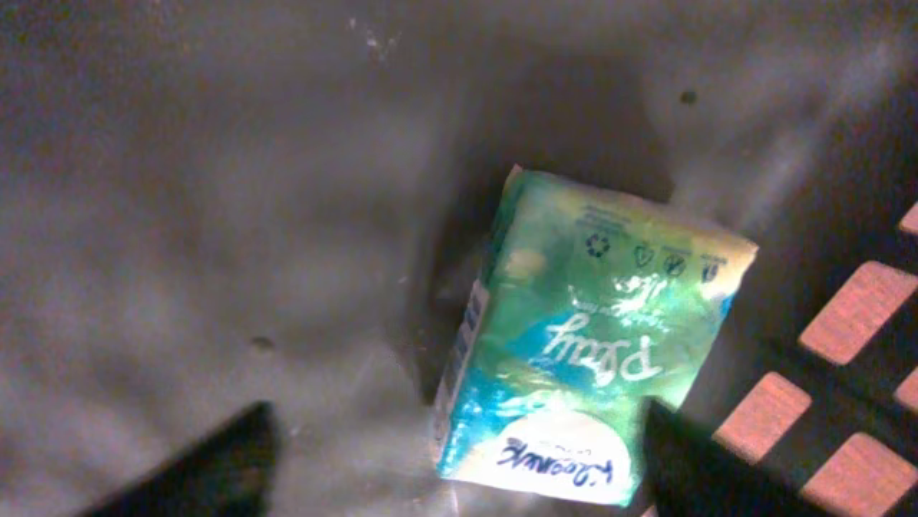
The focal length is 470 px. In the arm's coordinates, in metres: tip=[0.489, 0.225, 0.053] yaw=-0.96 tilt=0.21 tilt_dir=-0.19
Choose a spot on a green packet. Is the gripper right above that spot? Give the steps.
Green packet: pixel (607, 286)
Where the gripper would land: (451, 409)
Error right in the picture ≈ 0.029 m
Error up in the picture ≈ 0.028 m
Picture right, in the arm's axes = (cos(yaw), sin(yaw)) = (cos(-0.96), sin(-0.96)) = (0.574, -0.819)
Picture up, in the arm's axes = (-sin(yaw), cos(yaw)) = (0.819, 0.574)
Move = error right * picture right + error up * picture up = 0.029 * (0.574, -0.819) + 0.028 * (0.819, 0.574) = (0.040, -0.008) m
Goal = tip + move = (0.489, 0.225) + (0.040, -0.008) = (0.529, 0.217) m
Distance to move = sqrt(0.040^2 + (-0.008)^2) = 0.041 m
Lined up (within 0.02 m)? 0.041 >= 0.02, so no
